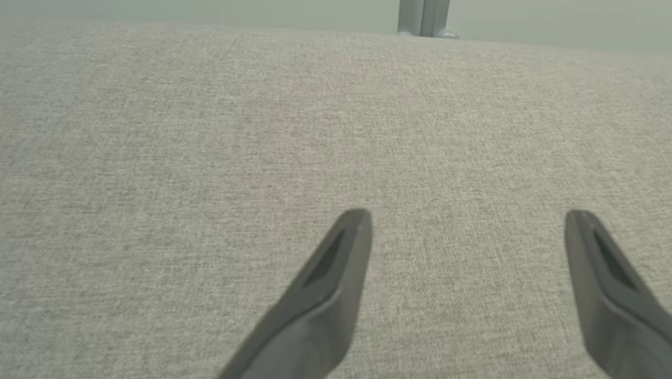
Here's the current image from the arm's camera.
* **estimated 3D distance, the spot at (548, 31) to the spot at (200, 352):** 69.8 cm
* **the spot at (13, 109) distance from lens:** 24.7 cm
* **farther target (the spot at (548, 31), the spot at (627, 322)):** the spot at (548, 31)
* **the spot at (324, 282) depth (from camera):** 8.3 cm
* **estimated 3D distance, the spot at (434, 138) to the spot at (627, 322):** 16.9 cm
* **camera range to the spot at (135, 5):** 63.9 cm
* **nearest pick (the spot at (434, 138), the spot at (200, 352)):** the spot at (200, 352)
